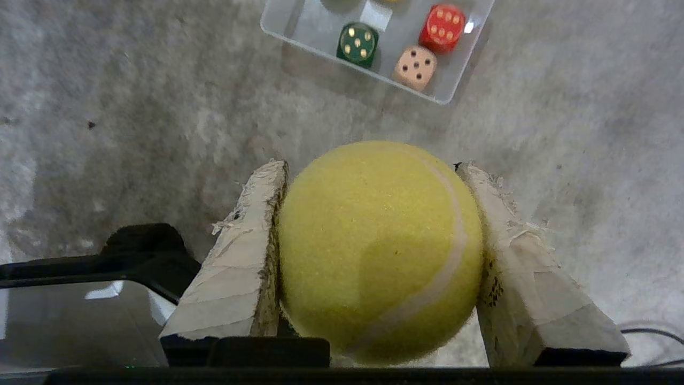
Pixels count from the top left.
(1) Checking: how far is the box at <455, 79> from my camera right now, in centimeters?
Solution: The box at <455, 79> sits about 46.2 cm away.
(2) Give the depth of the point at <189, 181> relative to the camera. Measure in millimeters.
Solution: Around 553 mm.
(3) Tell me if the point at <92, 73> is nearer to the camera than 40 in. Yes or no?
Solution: Yes.
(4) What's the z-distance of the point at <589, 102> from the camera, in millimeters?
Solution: Looks like 504 mm.
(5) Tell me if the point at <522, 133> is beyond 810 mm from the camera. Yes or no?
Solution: No.
